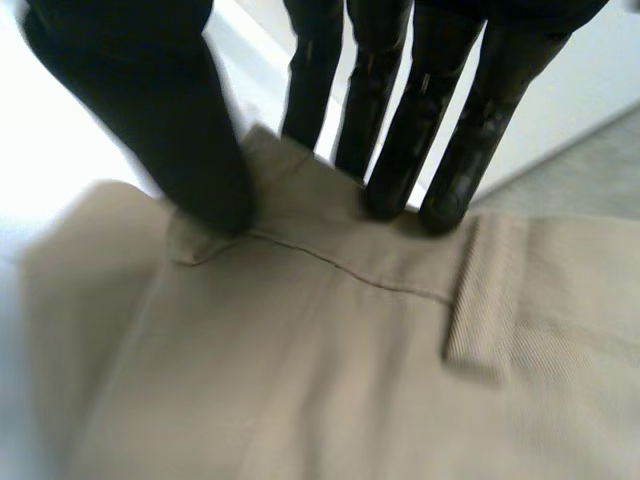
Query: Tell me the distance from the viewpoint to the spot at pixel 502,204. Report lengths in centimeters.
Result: 82.1
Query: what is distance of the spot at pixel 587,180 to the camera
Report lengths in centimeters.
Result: 71.7
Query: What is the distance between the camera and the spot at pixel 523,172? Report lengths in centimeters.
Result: 82.2
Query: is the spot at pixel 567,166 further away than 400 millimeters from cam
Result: Yes
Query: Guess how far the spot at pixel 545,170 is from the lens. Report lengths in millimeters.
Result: 789
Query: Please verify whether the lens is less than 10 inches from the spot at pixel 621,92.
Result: No
